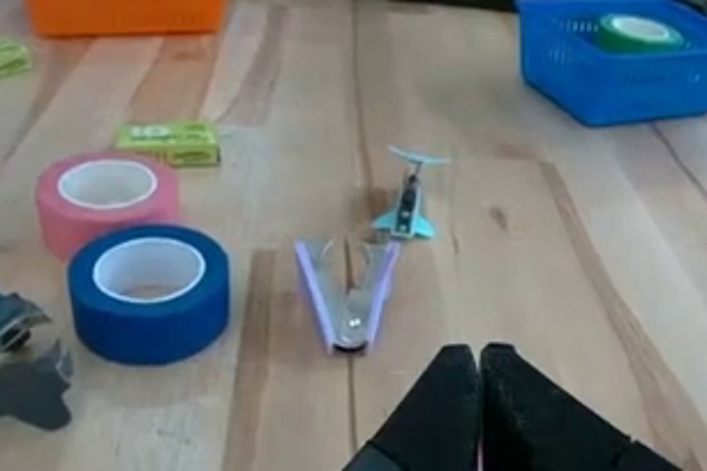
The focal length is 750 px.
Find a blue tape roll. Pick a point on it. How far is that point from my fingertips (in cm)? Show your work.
Where the fingertips would meet: pixel (492, 389), depth ≈ 10.9 cm
Blue tape roll: pixel (151, 273), depth ≈ 29.7 cm
Forward = object depth - fingertip depth = 29.7 - 10.9 = 18.8 cm
Right of the fingertips ≈ -11.6 cm
Down from the fingertips ≈ -1.4 cm
Straight-line distance = √(forward² + right² + down²) = √(18.8² + (-11.6)² + (-1.4)²) = 22.1 cm
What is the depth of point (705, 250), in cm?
40.7
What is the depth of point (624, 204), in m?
0.436
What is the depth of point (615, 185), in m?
0.453
